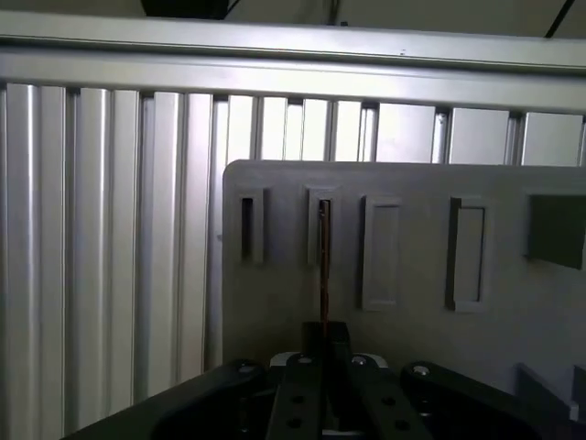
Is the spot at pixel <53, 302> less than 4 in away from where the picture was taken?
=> no
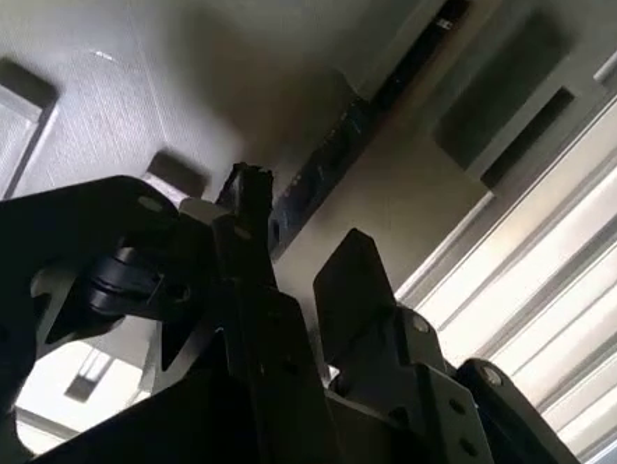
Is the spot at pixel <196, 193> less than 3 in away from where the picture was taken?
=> no
